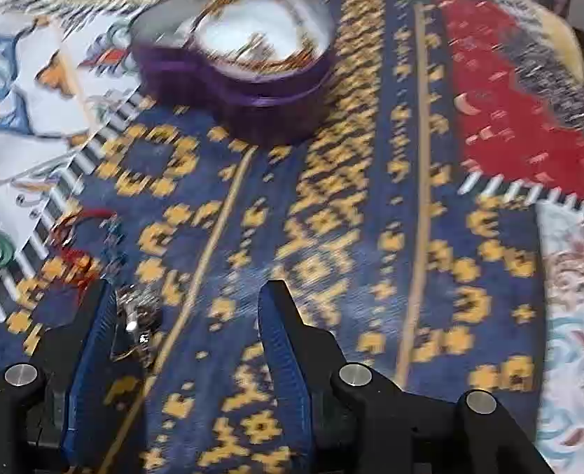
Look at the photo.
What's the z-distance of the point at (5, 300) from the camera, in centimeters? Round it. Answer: Somewhere near 13cm.
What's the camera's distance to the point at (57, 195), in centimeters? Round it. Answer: 16cm from the camera.
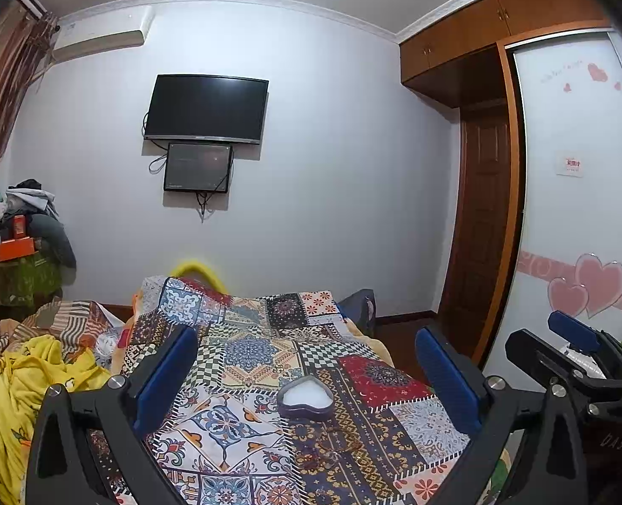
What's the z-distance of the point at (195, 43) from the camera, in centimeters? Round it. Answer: Somewhere near 120cm.
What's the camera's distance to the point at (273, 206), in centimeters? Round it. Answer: 162cm from the camera.
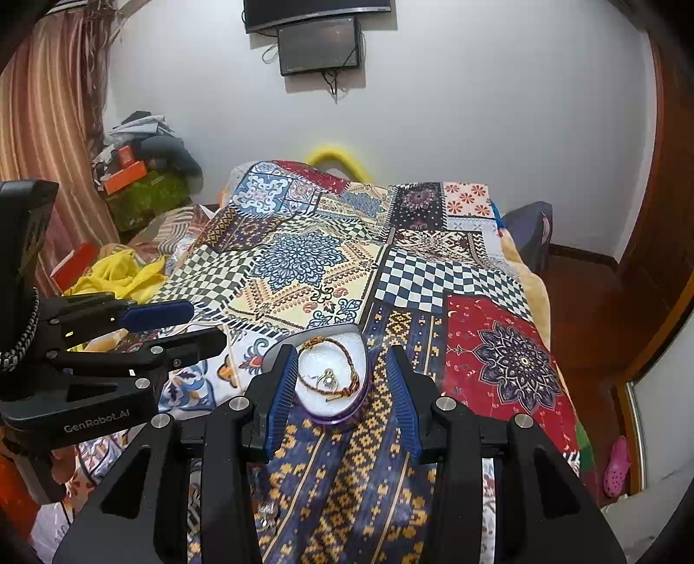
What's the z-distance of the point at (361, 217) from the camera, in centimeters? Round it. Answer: Somewhere near 60cm.
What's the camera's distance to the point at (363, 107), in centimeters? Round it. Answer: 111cm from the camera.
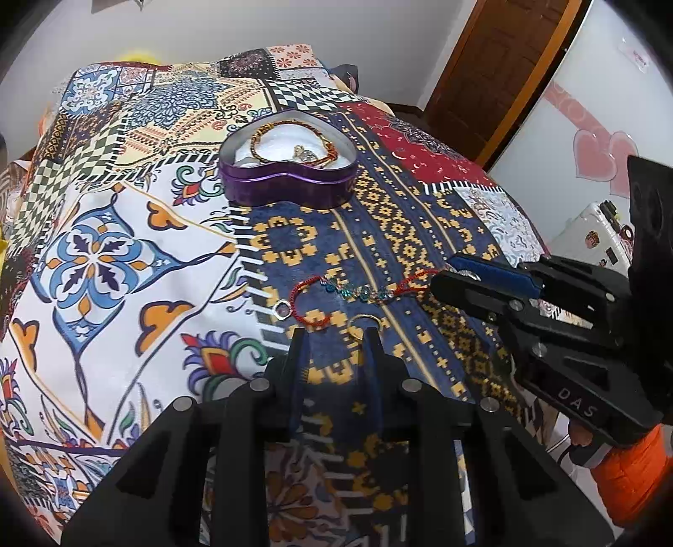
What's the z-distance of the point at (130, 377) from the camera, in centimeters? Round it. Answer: Somewhere near 7cm.
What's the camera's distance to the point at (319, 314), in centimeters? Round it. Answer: 14cm from the camera.
